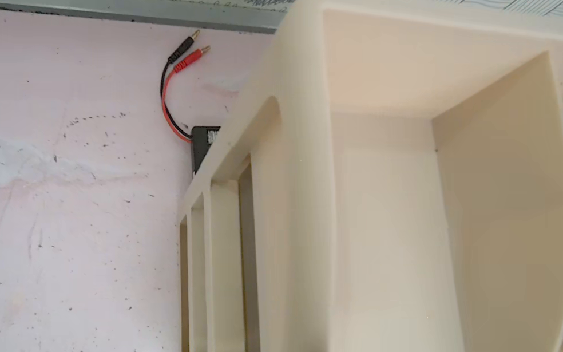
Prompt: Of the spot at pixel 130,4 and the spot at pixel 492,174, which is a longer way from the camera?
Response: Looks like the spot at pixel 130,4.

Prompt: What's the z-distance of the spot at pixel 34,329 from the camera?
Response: Depth: 29.1 centimeters.

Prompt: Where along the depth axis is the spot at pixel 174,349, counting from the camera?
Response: About 32.8 centimeters from the camera.

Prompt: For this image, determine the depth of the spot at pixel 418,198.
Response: Roughly 19.3 centimeters from the viewpoint.

